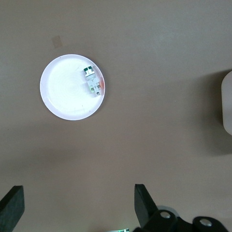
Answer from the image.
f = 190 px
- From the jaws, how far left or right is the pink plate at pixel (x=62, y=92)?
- Left: 0.077 meters.
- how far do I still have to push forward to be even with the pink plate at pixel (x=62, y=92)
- 0.395 meters.
